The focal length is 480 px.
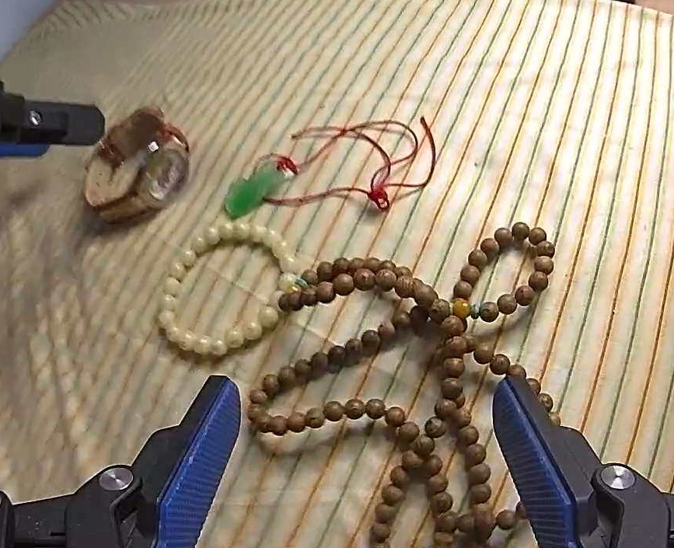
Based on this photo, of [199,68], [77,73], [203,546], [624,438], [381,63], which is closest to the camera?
[624,438]

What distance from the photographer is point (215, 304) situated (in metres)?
0.191

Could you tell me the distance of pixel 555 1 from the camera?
8.48 inches

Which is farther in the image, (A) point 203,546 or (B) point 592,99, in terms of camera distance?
(B) point 592,99

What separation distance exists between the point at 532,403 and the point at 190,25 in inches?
12.35

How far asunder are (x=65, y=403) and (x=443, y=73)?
0.779 feet

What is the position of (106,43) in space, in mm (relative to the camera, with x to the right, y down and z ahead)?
(-184, -178, 314)

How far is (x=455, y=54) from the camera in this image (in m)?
0.215

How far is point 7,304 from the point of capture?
0.753ft

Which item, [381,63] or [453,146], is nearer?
[453,146]

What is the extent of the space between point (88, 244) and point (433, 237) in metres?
0.174

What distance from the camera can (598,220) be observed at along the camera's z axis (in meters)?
0.161

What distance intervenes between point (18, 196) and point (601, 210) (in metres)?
0.333

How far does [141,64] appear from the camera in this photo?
0.285 metres

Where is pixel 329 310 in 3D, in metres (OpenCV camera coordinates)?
(-0.003, 0.013, 0.177)

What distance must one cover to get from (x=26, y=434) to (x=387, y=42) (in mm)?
274

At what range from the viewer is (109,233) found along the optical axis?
0.740 ft

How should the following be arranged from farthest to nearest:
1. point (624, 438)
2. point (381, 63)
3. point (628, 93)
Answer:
point (381, 63), point (628, 93), point (624, 438)

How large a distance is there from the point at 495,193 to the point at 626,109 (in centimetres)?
8.0

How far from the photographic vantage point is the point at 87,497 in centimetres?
6.9

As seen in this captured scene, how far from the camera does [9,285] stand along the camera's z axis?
0.771ft

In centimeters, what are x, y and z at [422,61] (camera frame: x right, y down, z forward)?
(4.1, -10.5, 21.8)
